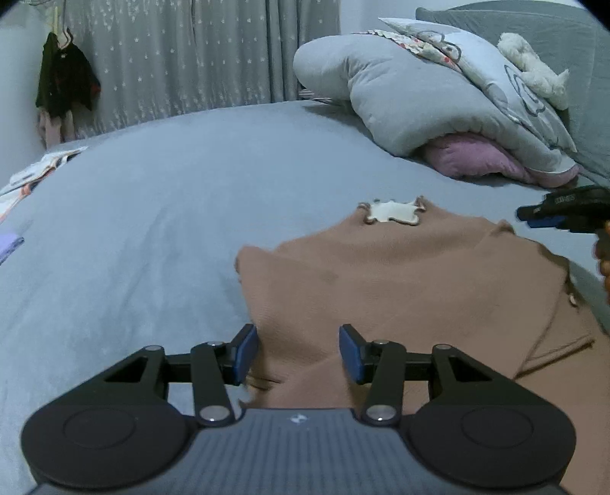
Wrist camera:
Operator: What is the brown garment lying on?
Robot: A bed with a grey-blue sheet
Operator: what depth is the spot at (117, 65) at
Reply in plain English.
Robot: From the lens, the spot at (117, 65) is about 150.2 centimetres away.
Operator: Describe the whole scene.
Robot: A brown piece of clothing is spread out on a bed with a plain grey-blue sheet, with a black and blue gripper in the foreground. Folded bedding, pillows and a white soft toy are piled at the back right. Behind the bed there are grey patterned curtains, and some dark clothing hangs at the left.
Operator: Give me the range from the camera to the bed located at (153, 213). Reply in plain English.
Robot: Looking through the camera, the bed located at (153, 213) is about 35.2 centimetres away.
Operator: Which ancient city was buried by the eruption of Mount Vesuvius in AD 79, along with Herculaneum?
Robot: Pompeii was buried by the eruption of Mount Vesuvius in AD 79.
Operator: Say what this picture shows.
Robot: A robot gripper faces a brown garment laid out on a bed, with bedding and curtains behind it.
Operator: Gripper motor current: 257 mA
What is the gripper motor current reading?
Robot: The gripper motor current is 257 mA.
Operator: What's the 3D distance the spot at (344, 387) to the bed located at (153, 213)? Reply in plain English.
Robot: The segment joining the spot at (344, 387) and the bed located at (153, 213) has a length of 33.8 centimetres.
